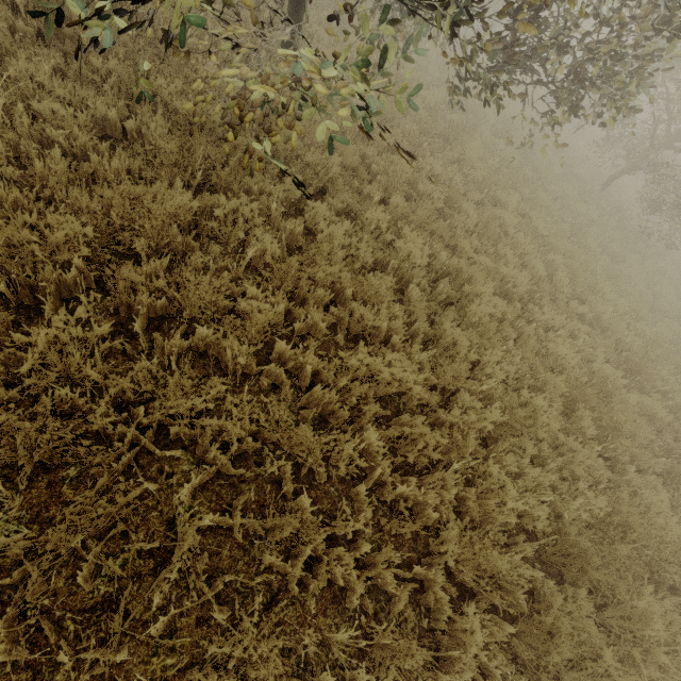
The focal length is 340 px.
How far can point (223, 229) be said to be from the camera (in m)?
4.29

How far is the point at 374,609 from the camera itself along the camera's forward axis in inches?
113

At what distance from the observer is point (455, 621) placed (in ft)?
9.90

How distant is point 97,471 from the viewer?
229 centimetres

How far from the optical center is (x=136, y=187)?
336 centimetres

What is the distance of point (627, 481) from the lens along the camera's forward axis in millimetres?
5160

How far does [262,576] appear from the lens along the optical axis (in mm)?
2570

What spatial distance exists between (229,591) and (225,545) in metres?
0.30

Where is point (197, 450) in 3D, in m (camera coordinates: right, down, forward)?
(-1.19, 0.91, 2.83)

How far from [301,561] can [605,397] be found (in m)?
6.05

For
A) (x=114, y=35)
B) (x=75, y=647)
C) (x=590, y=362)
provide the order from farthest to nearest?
(x=590, y=362) → (x=114, y=35) → (x=75, y=647)

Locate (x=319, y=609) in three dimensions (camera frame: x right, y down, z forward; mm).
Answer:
(-165, 2134, 2705)

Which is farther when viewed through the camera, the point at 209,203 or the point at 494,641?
the point at 209,203

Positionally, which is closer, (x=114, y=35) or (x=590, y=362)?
(x=114, y=35)

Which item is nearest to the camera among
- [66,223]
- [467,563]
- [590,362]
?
[66,223]

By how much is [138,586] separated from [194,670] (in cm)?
63

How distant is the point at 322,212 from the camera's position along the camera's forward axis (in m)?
4.95

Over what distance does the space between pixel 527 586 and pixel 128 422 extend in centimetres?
394

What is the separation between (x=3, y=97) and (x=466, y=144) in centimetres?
964

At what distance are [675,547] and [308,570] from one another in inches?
172

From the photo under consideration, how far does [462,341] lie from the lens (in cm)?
473

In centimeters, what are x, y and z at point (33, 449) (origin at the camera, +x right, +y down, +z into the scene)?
(-204, 72, 226)

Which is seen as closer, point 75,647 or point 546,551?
point 75,647
